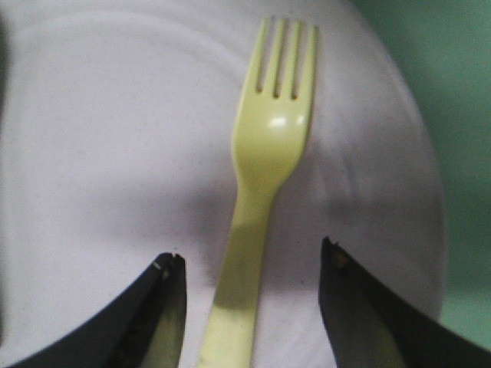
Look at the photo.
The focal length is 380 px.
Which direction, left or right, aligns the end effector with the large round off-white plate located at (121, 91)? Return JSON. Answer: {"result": "left"}
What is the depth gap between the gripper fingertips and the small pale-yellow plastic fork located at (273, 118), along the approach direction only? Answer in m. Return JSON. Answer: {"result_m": 0.029}
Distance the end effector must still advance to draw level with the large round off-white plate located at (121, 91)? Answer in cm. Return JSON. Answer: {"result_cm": 4.2}
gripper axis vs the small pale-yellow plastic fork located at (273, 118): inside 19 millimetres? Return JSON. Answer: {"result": false}
